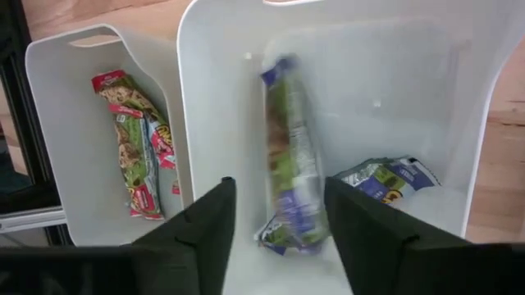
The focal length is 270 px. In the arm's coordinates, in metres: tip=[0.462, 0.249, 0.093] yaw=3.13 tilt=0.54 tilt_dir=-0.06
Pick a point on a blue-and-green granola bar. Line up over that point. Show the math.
Blue-and-green granola bar: at (289, 176)
Where the gripper would land: (345, 134)
Gap right in the image ≈ -0.028 m
Gap up in the image ≈ -0.025 m
Image right, in the arm's axes = (cos(yaw), sin(yaw)) = (cos(3.13), sin(3.13)) = (-1.000, 0.012)
Image up, in the arm's axes = (-sin(yaw), cos(yaw)) = (-0.012, -1.000)
Move = gap right × image right + gap up × image up = -0.028 × (-1.000, 0.012) + (-0.025) × (-0.012, -1.000) = (0.028, 0.025) m
New position = tip + move = (0.462, 0.249) + (0.028, 0.025) = (0.490, 0.274) m
Length of the move = √(0.028² + 0.025²) = 0.038 m
Lined up before the move (within 0.02 m)? 0.038 ≥ 0.02, so no
